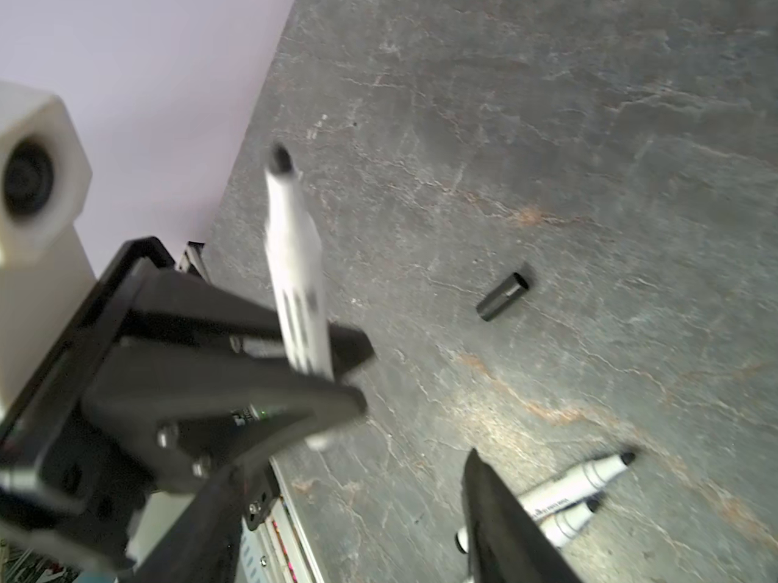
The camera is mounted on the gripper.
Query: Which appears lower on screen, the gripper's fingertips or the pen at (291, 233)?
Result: The gripper's fingertips
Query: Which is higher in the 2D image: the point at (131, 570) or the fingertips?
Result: The fingertips
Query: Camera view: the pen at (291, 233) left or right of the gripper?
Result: Left
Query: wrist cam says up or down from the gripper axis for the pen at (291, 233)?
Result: Up
